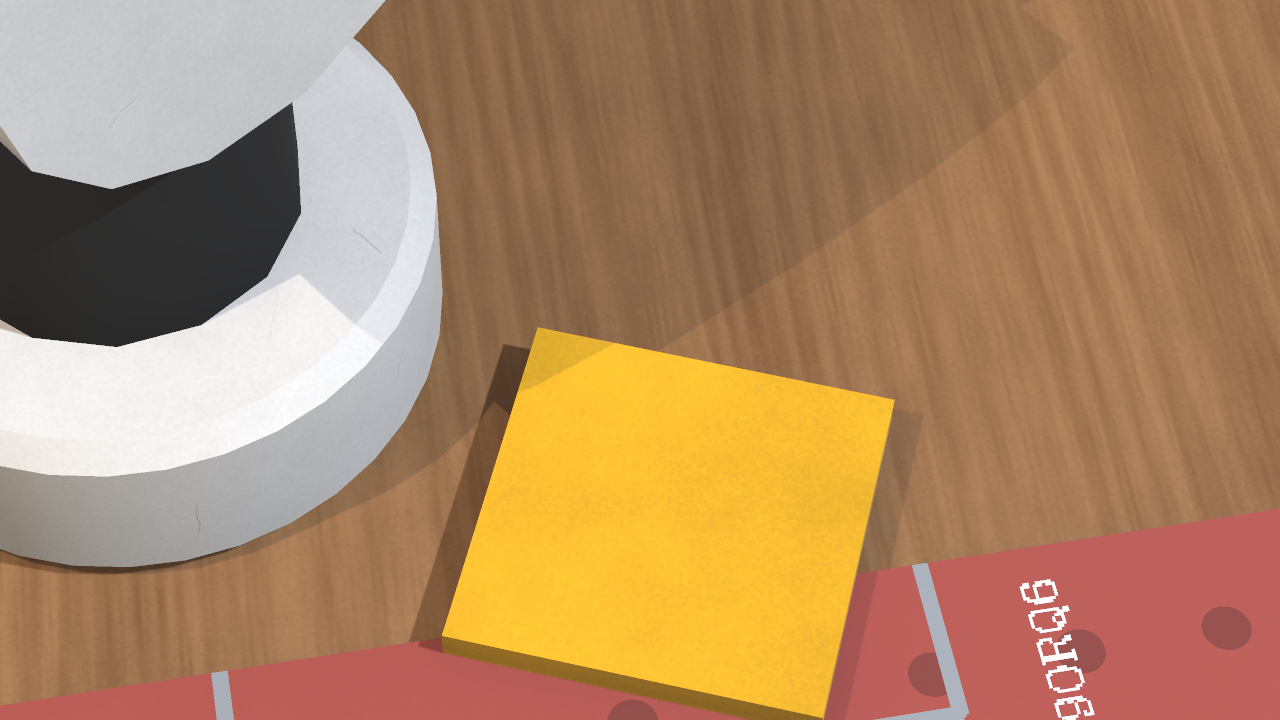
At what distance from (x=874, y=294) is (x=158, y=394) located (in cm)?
12.8

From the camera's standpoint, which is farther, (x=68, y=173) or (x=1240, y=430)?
(x=1240, y=430)

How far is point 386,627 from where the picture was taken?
0.487m

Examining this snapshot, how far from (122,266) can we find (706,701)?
11.2cm

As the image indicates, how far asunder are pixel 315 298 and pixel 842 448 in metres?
0.089

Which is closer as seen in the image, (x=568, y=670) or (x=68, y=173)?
(x=68, y=173)

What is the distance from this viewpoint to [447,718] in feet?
1.556

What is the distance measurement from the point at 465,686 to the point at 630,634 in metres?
0.027

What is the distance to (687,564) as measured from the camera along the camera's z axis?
0.484 metres

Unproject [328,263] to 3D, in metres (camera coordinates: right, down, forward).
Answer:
(-0.049, -0.015, 0.484)

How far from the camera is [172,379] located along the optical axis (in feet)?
1.544

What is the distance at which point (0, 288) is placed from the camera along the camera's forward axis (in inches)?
18.42

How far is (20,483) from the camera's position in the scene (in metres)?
0.469

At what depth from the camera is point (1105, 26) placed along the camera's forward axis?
0.561m

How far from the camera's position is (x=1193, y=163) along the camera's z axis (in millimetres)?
543

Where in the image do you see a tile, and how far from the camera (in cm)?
[672,529], 48.8 cm

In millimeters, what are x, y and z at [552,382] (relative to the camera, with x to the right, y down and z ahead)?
(-14, 4, 504)

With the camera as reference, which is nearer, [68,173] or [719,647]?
[68,173]
